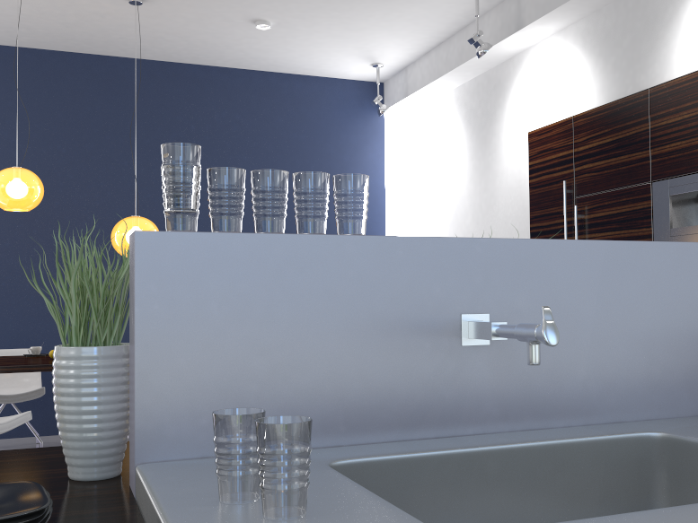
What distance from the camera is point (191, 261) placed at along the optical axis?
1.39 m

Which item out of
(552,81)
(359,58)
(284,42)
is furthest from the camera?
(359,58)

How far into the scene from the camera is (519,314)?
1608mm

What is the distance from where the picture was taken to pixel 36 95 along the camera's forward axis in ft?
24.1

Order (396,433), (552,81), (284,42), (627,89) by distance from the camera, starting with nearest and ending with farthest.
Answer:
1. (396,433)
2. (627,89)
3. (552,81)
4. (284,42)

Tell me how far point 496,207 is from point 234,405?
5.70 meters

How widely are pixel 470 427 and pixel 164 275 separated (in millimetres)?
656

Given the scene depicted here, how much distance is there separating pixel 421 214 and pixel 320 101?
157 centimetres

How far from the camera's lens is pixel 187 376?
1379 mm

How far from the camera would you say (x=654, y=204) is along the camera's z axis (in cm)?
491

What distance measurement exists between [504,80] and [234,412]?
20.0ft

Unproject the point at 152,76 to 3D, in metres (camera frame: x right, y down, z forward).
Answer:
(-1.87, -1.76, 7.70)

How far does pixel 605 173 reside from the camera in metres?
5.38

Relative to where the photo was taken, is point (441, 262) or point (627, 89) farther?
point (627, 89)

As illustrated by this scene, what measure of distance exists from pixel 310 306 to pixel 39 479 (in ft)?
1.95

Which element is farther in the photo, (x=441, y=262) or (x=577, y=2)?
(x=577, y=2)

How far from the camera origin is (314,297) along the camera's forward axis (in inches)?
57.6

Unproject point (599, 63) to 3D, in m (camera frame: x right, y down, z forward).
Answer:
(1.76, -1.39, 5.54)

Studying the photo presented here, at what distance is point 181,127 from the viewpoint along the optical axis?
777 cm

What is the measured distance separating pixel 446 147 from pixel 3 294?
4289 mm

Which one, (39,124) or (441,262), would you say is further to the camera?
(39,124)

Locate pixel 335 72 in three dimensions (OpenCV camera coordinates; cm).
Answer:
(-13, -192, 812)

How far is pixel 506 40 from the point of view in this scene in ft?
20.4
